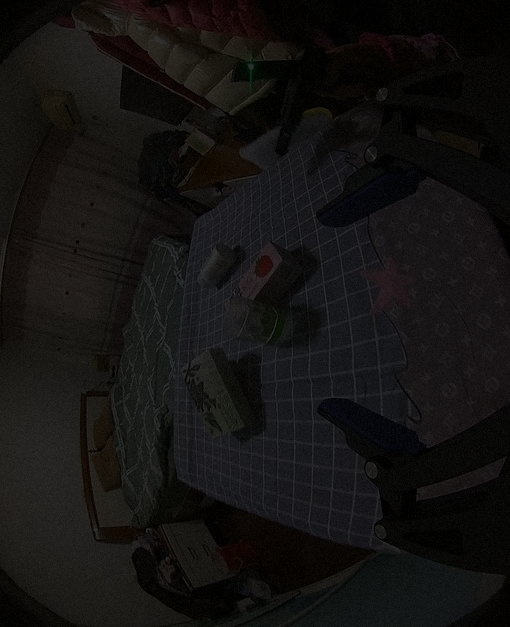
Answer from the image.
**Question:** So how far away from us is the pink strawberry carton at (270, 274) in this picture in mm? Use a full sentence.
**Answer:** In this image, the depth of the pink strawberry carton at (270, 274) is roughly 290 mm.

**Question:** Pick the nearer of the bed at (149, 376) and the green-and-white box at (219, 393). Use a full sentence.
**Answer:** The nearer to the camera, of the bed at (149, 376) and the green-and-white box at (219, 393), is the green-and-white box.

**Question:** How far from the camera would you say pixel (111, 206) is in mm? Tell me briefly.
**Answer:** Pixel (111, 206) has a depth from the camera of 2314 mm.

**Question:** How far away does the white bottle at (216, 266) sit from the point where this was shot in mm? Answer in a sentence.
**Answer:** The distance between the camera and the white bottle at (216, 266) comes out to 425 mm.

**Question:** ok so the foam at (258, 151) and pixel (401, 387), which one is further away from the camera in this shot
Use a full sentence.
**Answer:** Looking at the foam at (258, 151) and pixel (401, 387), the one further back is the foam at (258, 151).

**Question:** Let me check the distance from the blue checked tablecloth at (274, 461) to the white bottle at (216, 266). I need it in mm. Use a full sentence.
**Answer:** The straight-line distance between the blue checked tablecloth at (274, 461) and the white bottle at (216, 266) is 333 mm.

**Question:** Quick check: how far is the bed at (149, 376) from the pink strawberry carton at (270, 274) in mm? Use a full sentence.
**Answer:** A straight line from the bed at (149, 376) to the pink strawberry carton at (270, 274) would be 1274 mm long.

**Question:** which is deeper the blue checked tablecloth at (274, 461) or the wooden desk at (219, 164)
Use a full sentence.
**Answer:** Between the blue checked tablecloth at (274, 461) and the wooden desk at (219, 164), the one lying at greater depth is the wooden desk.

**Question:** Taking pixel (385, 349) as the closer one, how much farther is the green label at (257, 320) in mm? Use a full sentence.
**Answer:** The range offset of the green label at (257, 320) beyond pixel (385, 349) is 68 mm.

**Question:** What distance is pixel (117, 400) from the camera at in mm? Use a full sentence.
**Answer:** The estimated depth of pixel (117, 400) from the camera is 1968 mm.

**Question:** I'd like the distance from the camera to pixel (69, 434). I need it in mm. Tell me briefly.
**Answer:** The camera sees pixel (69, 434) at a depth of 1744 mm.

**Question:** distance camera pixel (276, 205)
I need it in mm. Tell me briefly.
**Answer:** Pixel (276, 205) lies at roughly 377 mm from the camera.

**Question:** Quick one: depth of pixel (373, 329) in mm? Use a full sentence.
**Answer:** Relative to the camera, pixel (373, 329) sits at a depth of 212 mm.

